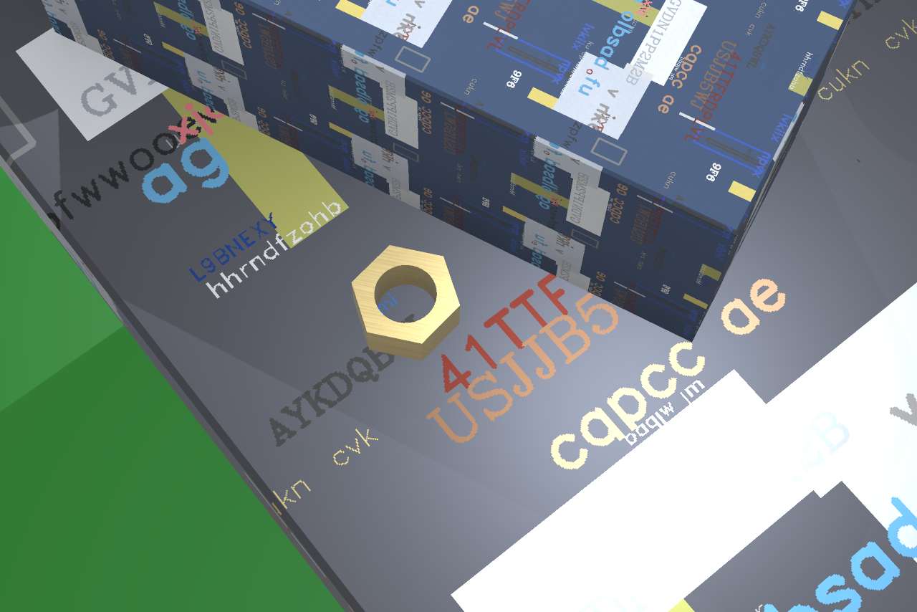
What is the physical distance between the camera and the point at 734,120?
1.213 feet

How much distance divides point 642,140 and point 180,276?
13.9cm

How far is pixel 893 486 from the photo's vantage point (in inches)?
16.17

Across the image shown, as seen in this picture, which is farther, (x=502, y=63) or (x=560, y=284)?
(x=560, y=284)

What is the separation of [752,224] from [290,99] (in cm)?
13.3

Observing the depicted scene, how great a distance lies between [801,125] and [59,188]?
0.211 meters

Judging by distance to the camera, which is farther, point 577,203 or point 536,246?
point 536,246

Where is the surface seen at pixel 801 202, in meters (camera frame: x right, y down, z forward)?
(0.097, -0.029, 0.441)

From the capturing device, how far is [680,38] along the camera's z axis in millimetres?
378

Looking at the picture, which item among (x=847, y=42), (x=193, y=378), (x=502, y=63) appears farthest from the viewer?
(x=847, y=42)

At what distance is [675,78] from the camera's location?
37.4cm

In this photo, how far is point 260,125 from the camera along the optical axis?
1.451 ft

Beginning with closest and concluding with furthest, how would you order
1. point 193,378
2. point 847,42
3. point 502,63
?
point 502,63 < point 193,378 < point 847,42

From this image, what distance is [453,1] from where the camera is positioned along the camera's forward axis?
1.250 feet

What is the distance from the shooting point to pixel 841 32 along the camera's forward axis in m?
0.385

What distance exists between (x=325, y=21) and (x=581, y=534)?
14.6cm

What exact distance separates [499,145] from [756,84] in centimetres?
6.3

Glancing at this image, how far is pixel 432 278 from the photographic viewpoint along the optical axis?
0.417 meters

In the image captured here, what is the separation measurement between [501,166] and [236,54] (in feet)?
0.256

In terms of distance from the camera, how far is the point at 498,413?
0.417 meters

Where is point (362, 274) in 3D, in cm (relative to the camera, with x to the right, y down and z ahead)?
(-2.5, -0.9, 41.7)

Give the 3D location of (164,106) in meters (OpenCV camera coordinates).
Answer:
(-0.085, -0.057, 0.450)
